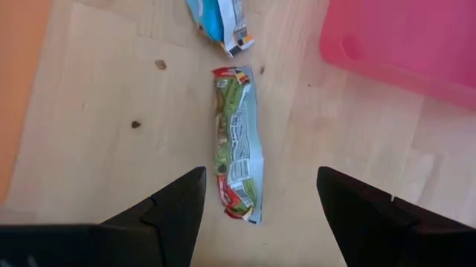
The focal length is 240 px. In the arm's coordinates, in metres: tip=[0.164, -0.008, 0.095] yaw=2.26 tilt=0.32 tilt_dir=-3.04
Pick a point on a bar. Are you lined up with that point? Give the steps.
Bar: pixel (236, 144)
Spot straight below the gripper: (234, 149)
Error right in the image ≈ 0.002 m
Error up in the image ≈ 0.004 m
Image right, in the arm's axes = (cos(yaw), sin(yaw)) = (cos(2.26), sin(2.26)) = (-0.636, 0.772)
Image up, in the arm's axes = (-sin(yaw), cos(yaw)) = (-0.772, -0.636)
Move = error right × image right + error up × image up = 0.002 × (-0.636, 0.772) + 0.004 × (-0.772, -0.636) = (-0.004, -0.001) m
Target = tip + move = (0.164, -0.008) + (-0.004, -0.001) = (0.160, -0.009) m
Length of the move = √((-0.004)² + (-0.001)²) = 0.004 m
Lined up (within 0.02 m)? 0.004 < 0.02, so yes
